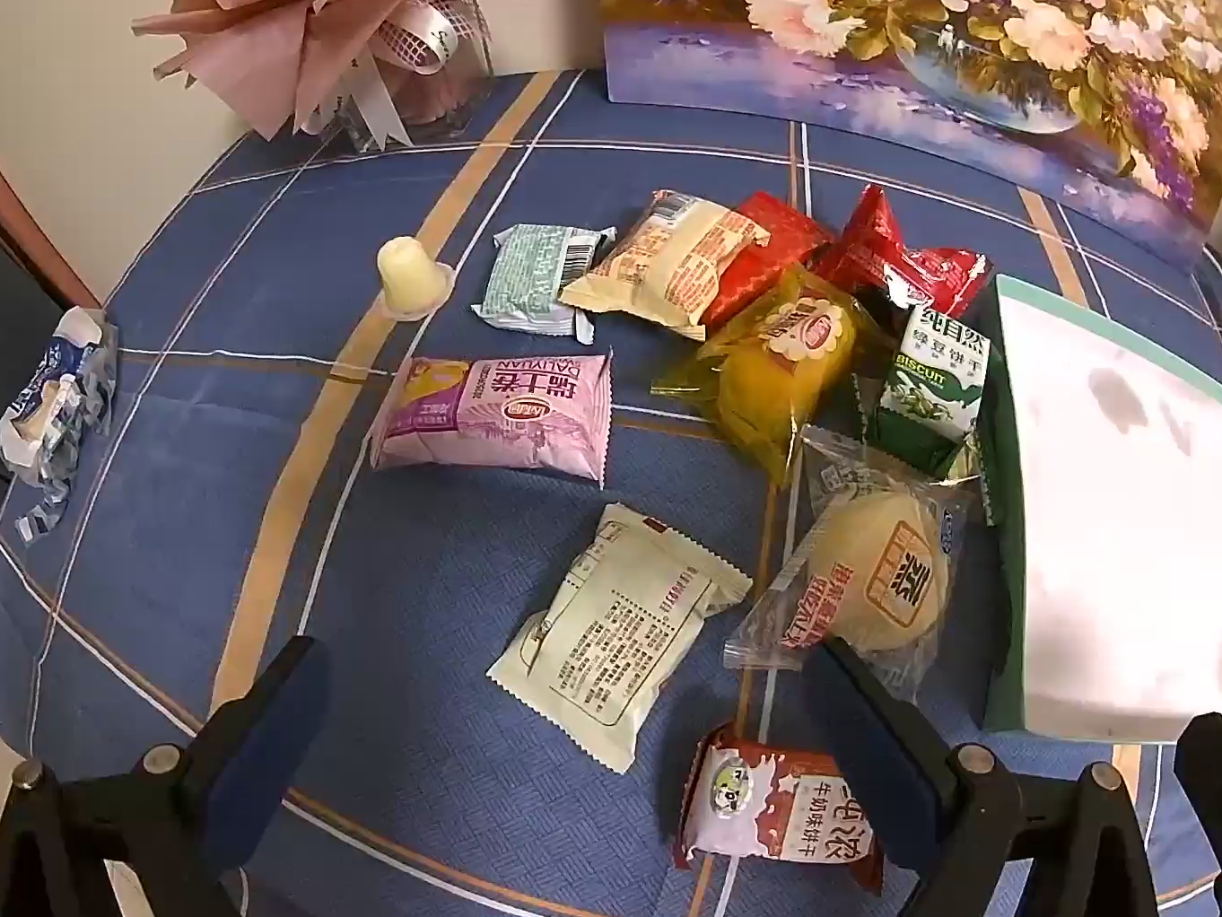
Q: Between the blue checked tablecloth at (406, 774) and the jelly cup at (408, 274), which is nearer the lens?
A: blue checked tablecloth
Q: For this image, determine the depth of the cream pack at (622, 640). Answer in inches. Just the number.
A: 7.4
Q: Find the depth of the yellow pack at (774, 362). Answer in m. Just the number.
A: 0.199
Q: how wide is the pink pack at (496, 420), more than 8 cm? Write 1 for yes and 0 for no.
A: 0
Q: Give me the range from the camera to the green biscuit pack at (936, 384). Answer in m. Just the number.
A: 0.178
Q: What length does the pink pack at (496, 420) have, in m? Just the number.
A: 0.098
